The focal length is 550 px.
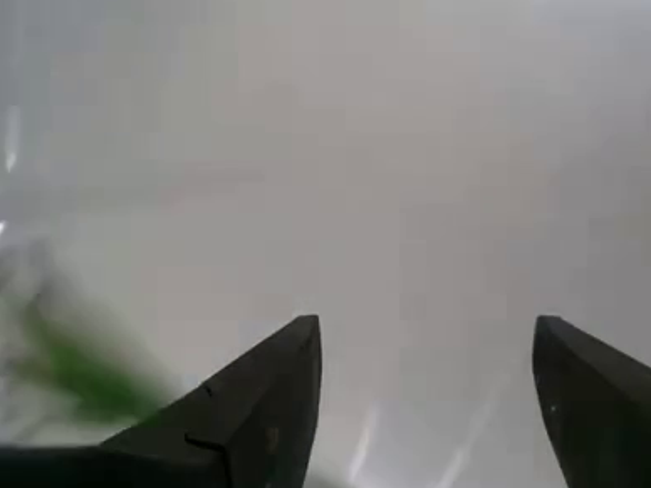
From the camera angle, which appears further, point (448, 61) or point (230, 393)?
point (448, 61)

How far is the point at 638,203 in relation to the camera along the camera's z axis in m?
0.17

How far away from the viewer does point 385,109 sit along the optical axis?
21.6 centimetres

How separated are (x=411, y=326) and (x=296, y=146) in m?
0.09

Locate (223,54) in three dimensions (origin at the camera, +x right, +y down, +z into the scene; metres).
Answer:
(-0.046, -0.088, 0.258)

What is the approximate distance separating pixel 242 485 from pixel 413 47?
7.00 inches

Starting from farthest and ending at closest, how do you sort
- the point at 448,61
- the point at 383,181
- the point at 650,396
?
the point at 383,181, the point at 448,61, the point at 650,396

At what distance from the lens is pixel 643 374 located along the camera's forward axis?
0.07 metres

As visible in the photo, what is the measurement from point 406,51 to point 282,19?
0.06m

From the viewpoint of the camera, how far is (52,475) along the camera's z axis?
0.04 metres

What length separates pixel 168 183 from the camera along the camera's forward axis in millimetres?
301

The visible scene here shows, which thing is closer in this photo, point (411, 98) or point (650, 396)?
point (650, 396)

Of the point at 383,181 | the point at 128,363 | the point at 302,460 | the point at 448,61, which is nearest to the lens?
the point at 302,460

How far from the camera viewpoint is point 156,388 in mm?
343

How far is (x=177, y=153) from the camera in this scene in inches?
11.51

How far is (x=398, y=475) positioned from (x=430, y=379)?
0.185 ft

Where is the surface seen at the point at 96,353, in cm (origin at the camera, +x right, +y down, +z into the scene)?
(-14.7, 7.1, 36.7)

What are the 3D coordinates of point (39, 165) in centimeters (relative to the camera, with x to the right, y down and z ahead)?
(-18.4, -5.1, 37.1)

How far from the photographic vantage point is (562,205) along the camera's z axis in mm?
183

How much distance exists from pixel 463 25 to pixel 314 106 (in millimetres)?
72

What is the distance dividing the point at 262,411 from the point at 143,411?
1.009 ft

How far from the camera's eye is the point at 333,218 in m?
0.24

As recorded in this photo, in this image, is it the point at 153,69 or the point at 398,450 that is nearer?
the point at 398,450
